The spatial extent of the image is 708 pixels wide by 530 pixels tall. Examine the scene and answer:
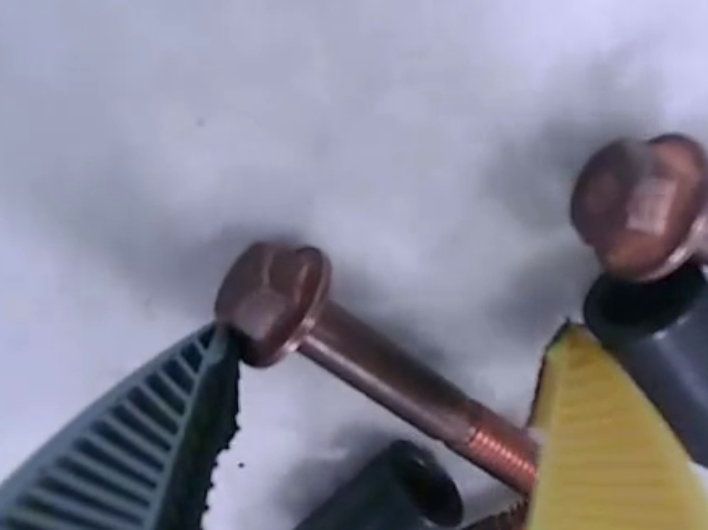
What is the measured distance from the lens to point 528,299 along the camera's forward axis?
12.9 cm

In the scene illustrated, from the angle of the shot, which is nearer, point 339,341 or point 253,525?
point 339,341

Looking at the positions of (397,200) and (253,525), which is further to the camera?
(253,525)

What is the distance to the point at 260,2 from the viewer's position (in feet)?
0.336

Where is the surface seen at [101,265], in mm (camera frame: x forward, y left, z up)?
(124, 44, 0)

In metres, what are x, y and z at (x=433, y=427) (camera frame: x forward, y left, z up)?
(0.131, -0.014, -0.028)

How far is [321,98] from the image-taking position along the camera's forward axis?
0.360ft

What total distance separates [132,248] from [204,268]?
0.042ft

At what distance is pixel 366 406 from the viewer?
0.462 feet

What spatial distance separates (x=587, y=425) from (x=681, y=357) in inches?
1.00

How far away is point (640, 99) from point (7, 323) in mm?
113

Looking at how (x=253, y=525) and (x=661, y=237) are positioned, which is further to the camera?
(x=253, y=525)

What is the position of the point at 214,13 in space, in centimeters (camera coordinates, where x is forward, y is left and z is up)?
(10.3, 2.0, 3.6)

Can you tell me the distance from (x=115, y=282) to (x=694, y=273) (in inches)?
3.67

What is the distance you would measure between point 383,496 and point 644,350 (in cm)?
5.4

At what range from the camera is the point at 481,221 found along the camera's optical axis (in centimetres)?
12.1

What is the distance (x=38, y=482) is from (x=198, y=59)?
0.203 feet

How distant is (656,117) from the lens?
0.370ft

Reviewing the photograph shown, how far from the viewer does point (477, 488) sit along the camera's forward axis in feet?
0.501

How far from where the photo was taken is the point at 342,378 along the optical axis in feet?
0.410

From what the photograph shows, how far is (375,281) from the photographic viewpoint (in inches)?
4.99
